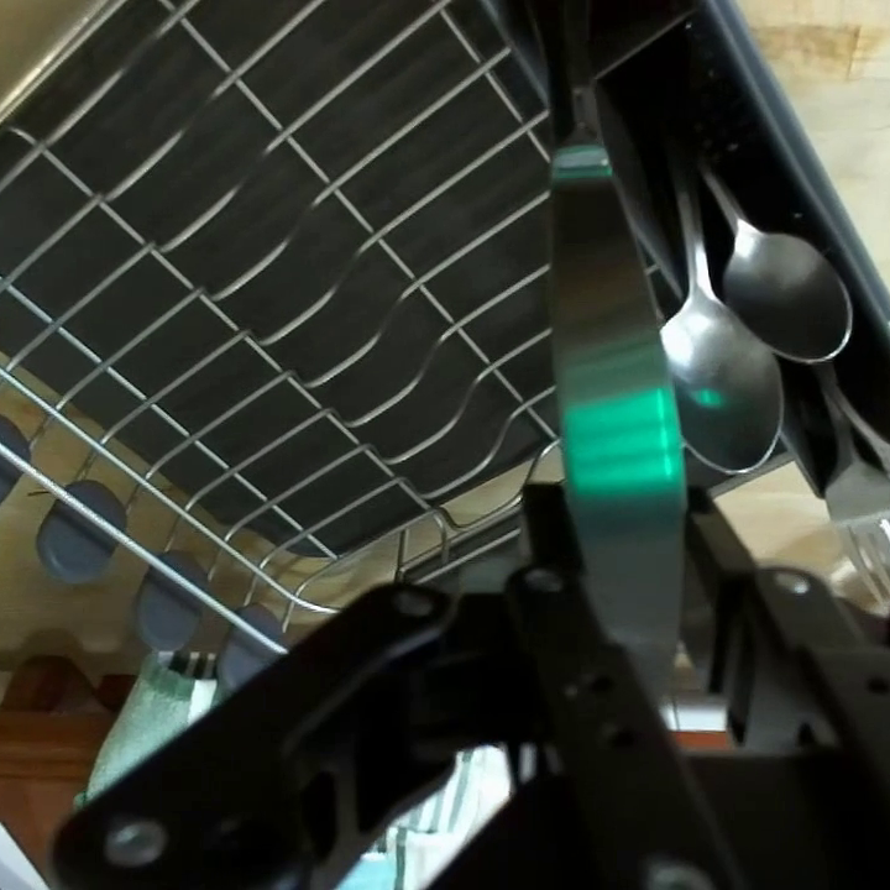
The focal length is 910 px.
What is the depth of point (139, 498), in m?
0.505
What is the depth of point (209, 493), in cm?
52.8
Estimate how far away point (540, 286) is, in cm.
43.9
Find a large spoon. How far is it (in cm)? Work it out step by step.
Pixel: (781, 282)
Edge pixels: (729, 305), (795, 236)
Apparent size = sqrt((795 - 729)**2 + (305 - 236)**2) = 95 px
True size ~ 3.0 cm
Distance = focal length * true size / apparent size = 910 * 3.0 / 95 = 28.7 cm
